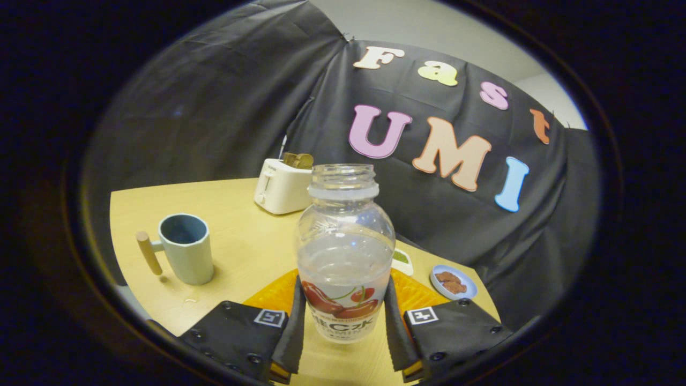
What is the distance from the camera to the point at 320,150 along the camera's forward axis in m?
0.977

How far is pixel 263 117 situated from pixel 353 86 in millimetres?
594

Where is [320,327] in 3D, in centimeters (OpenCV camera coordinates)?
(-2.3, 12.2, 10.8)

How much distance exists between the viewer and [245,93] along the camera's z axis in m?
0.644

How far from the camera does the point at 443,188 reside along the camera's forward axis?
28.83 inches

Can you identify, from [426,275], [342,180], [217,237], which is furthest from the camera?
[426,275]

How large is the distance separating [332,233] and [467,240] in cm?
86.8

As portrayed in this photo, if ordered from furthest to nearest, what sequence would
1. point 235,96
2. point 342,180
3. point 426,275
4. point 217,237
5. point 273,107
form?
1. point 273,107
2. point 235,96
3. point 426,275
4. point 217,237
5. point 342,180

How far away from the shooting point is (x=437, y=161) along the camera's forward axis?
28.84 inches

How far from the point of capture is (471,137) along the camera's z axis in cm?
64.5

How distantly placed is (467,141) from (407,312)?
0.894 meters

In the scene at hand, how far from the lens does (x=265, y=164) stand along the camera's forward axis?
1.580 ft

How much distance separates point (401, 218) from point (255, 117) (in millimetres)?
1028

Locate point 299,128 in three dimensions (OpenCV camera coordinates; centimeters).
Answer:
(-31.2, -52.7, 102.2)

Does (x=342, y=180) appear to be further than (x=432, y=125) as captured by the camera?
No

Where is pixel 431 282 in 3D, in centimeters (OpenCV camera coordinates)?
(24.5, 27.7, 42.1)

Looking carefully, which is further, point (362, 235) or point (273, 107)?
point (273, 107)

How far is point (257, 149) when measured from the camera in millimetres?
945

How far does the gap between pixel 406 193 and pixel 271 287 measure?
0.795 meters

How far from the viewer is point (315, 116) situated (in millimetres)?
974

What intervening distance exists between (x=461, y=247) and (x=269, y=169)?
2.962 feet

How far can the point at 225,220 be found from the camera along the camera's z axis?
0.382 meters
